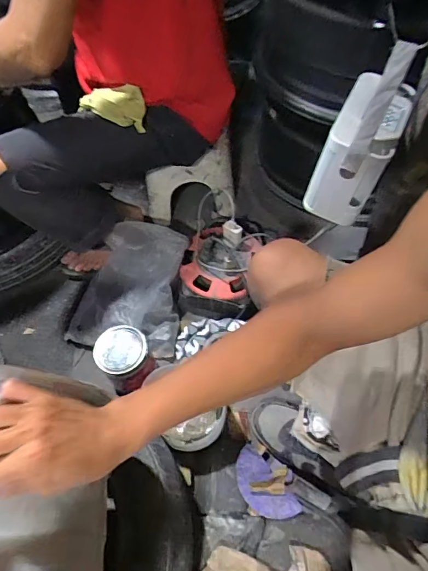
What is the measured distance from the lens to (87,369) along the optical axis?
37.59 inches

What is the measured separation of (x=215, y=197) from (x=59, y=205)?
1.371 feet

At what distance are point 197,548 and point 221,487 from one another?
4.05 inches

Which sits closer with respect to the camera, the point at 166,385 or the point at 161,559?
the point at 166,385

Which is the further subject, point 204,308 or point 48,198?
point 204,308

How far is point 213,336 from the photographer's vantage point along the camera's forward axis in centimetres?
90.7

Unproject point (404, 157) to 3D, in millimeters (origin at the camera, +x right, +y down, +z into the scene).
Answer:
(291, -195, 643)

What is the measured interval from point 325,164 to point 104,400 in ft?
1.551

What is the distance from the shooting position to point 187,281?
0.961 m

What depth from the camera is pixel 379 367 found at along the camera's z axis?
54.2cm

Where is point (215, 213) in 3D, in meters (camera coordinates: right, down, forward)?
(0.005, -0.190, 1.112)

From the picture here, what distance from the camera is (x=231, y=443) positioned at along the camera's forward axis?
2.673 ft

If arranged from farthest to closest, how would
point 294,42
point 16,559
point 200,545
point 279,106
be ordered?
point 279,106, point 294,42, point 200,545, point 16,559

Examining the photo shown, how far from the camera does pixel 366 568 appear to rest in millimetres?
516

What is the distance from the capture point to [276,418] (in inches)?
32.36

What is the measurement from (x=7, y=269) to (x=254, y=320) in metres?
0.745

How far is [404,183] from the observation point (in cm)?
68.9

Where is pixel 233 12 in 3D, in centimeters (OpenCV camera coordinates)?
(5.9, -82.4, 127.4)

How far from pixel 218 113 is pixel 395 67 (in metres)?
0.376

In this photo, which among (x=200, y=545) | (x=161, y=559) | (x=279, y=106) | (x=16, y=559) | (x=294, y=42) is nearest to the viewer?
(x=16, y=559)

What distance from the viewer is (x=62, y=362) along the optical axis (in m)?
0.967

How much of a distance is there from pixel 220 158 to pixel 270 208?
0.711 ft

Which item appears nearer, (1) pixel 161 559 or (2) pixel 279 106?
(1) pixel 161 559
